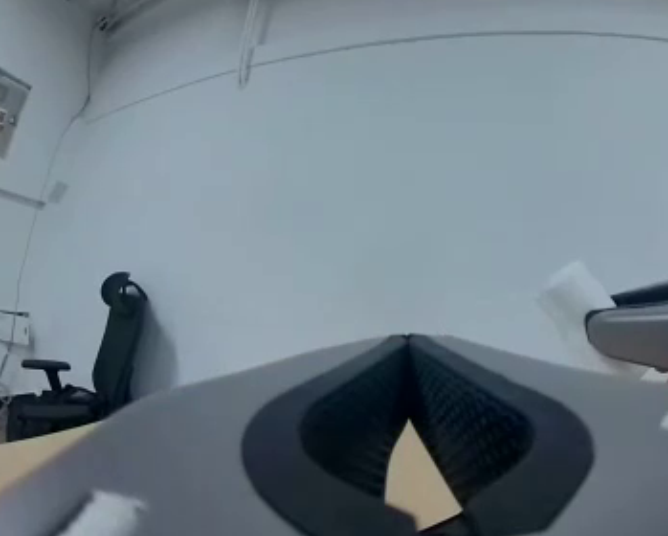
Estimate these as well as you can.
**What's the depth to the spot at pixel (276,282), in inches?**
Roughly 44.5 in

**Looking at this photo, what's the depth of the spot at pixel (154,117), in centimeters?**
Roughly 152.0 cm

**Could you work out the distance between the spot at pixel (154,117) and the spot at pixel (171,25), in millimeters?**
Roughly 878 mm

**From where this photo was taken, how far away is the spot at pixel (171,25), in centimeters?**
Roughly 163.3 cm

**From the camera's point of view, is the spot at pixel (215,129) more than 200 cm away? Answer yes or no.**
No

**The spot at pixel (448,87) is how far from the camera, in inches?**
Roughly 35.6 in

